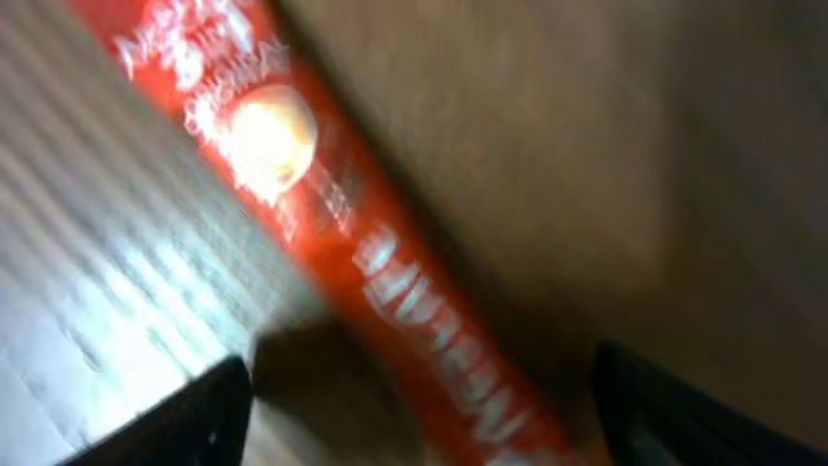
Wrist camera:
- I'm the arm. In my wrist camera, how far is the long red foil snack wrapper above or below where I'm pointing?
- up 2.7 inches
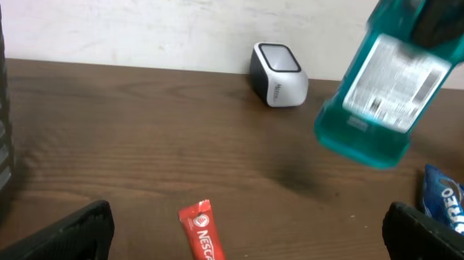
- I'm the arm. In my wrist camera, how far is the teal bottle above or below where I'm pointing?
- up 0.5 inches
